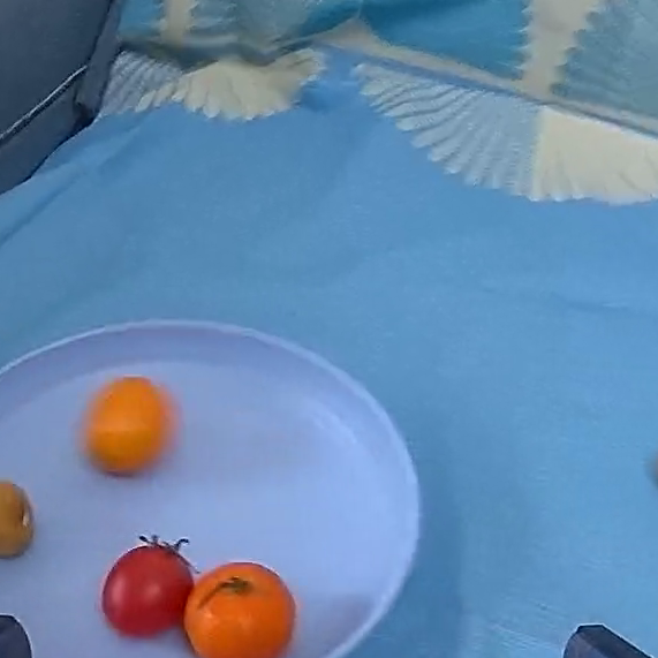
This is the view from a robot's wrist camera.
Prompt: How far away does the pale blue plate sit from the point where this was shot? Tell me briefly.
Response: The camera is 35.0 centimeters from the pale blue plate.

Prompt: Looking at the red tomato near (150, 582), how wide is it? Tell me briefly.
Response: About 3.1 centimeters across.

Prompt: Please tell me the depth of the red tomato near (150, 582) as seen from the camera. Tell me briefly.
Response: 28.7 centimeters or so.

